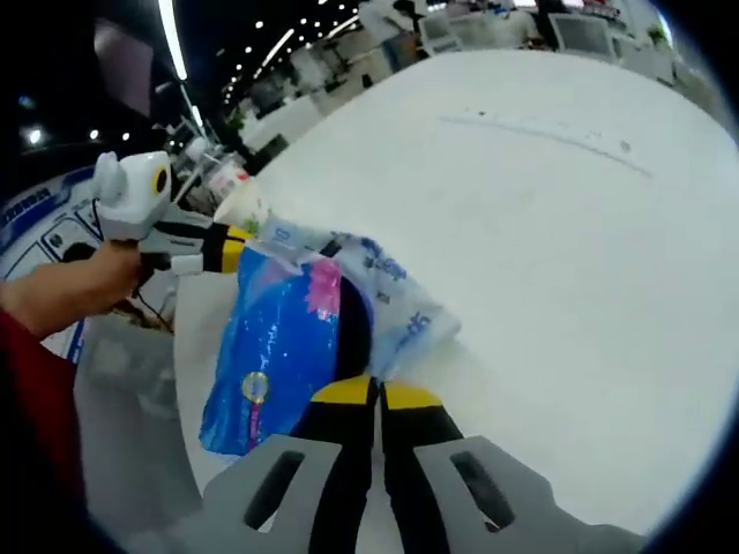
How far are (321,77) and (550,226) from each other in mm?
5320

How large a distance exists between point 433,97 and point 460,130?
0.595ft

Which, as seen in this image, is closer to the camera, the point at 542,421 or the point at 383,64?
the point at 542,421

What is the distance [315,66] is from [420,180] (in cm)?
523.0

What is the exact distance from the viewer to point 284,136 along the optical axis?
1.657 m

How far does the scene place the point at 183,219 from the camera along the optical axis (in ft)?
0.616

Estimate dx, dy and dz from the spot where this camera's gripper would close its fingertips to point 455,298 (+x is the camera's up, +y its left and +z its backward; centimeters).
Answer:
(3.9, -4.0, -2.2)

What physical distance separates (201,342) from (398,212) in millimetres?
309

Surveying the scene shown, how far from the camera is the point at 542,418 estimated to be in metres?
0.086

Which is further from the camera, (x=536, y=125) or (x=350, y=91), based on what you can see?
(x=350, y=91)

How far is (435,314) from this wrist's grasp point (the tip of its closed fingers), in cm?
4.0

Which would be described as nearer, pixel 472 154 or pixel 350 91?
pixel 472 154

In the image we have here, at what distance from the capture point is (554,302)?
0.115 metres

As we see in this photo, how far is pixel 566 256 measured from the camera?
12.4cm

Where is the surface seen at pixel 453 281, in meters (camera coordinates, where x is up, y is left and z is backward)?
(-0.006, -0.052, -0.157)

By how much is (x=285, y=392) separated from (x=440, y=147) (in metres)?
0.280

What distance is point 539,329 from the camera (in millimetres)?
113

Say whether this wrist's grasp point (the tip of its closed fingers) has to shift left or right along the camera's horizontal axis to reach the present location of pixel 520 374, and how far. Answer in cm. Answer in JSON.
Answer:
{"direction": "right", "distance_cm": 6.6}

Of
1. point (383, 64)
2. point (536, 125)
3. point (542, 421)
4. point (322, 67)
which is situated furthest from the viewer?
point (322, 67)

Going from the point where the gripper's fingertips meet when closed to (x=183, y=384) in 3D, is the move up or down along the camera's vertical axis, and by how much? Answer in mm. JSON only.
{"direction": "down", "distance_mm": 106}

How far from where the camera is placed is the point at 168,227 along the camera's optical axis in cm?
17.5

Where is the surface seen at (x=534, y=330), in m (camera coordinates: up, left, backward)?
(-0.033, -0.090, -0.114)

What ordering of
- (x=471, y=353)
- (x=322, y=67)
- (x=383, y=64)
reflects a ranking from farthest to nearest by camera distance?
(x=322, y=67) → (x=383, y=64) → (x=471, y=353)

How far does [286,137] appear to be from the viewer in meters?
1.670

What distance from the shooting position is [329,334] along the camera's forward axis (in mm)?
131

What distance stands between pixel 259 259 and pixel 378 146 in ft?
0.861

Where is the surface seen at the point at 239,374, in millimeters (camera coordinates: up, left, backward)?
(-55, 73, -110)
